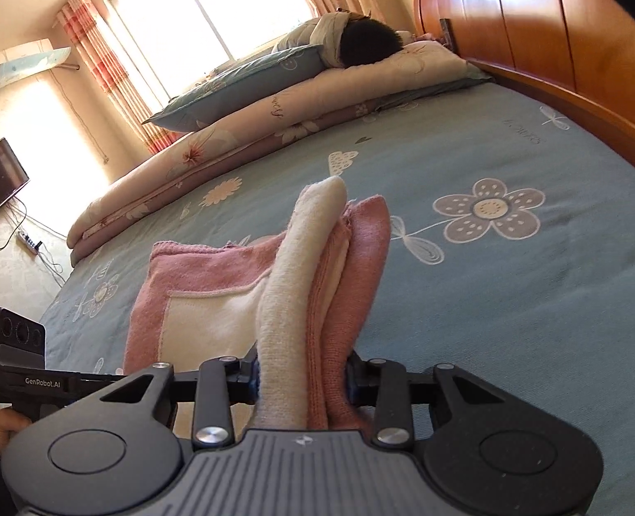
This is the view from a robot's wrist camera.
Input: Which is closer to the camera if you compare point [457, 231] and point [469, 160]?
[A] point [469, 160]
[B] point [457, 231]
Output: [B]
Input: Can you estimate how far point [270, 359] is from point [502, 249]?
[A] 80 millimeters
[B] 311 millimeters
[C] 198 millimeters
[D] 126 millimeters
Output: [B]
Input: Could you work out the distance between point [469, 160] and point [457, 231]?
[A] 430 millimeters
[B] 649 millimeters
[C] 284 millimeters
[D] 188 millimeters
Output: [D]
